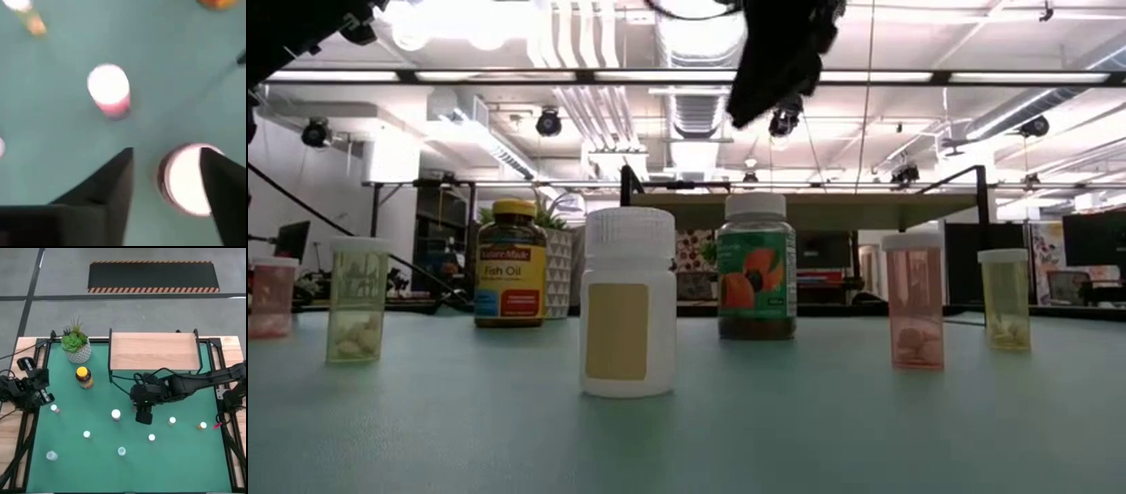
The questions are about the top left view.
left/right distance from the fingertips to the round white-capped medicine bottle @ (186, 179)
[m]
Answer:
Right 0.015 m
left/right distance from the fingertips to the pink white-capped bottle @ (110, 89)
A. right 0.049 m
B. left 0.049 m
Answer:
B.
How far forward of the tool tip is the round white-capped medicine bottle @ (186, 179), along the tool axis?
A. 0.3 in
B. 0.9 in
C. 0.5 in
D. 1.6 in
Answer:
D.
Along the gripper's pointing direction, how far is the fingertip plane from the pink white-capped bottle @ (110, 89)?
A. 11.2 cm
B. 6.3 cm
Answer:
A.
